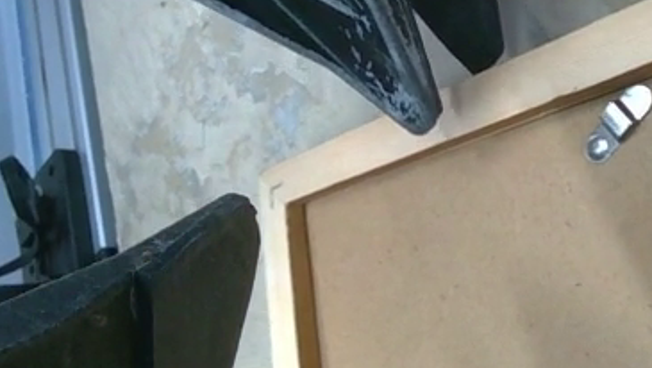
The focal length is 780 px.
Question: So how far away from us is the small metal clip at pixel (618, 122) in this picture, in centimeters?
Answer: 17.8 centimeters.

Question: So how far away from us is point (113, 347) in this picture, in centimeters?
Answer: About 10.0 centimeters from the camera.

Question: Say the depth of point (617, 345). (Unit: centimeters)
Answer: Close to 18.0 centimeters.

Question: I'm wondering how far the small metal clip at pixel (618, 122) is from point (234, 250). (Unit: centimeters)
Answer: Roughly 9.6 centimeters in a straight line.

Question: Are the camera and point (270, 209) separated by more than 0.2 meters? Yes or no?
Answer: yes

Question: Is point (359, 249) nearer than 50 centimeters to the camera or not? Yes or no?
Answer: yes

